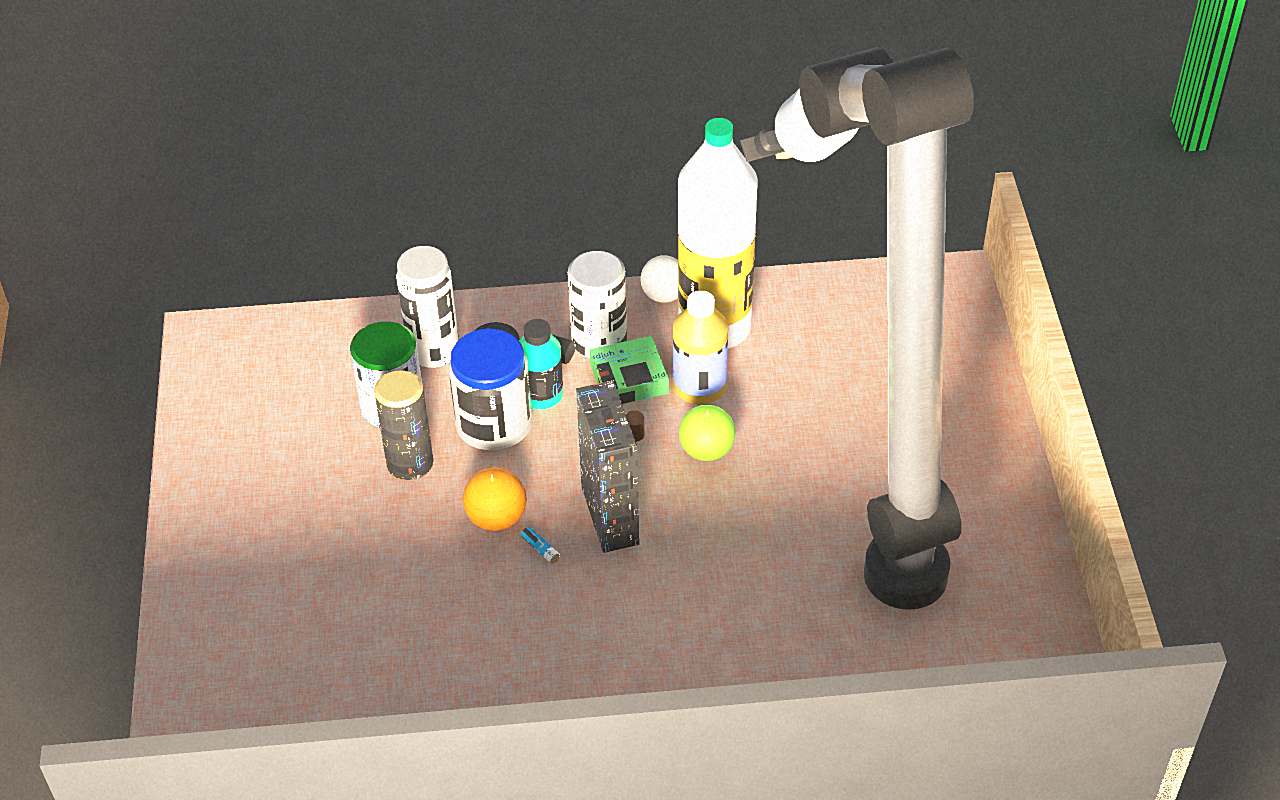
The surface at (743, 219) has a depth from the camera of 7.3 ft.
As far as I can tell, the ball at (661, 279) is 7.9 ft from the camera.
From the viewpoint of this photo, the bottle at (543, 364) is 7.5 ft away.
From where the picture was taken, the can at (404, 424) is about 7.2 ft away.
